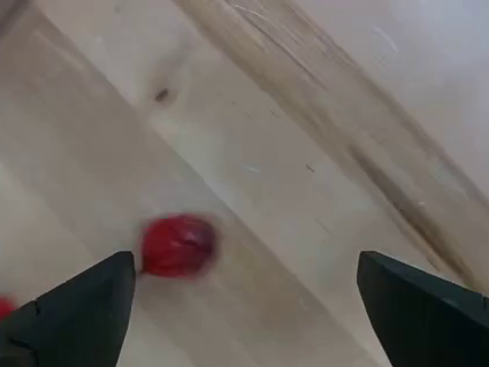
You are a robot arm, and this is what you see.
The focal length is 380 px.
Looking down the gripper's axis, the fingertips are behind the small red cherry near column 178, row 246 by 9 mm.
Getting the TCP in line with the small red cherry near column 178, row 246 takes 24 mm left and 2 mm up.
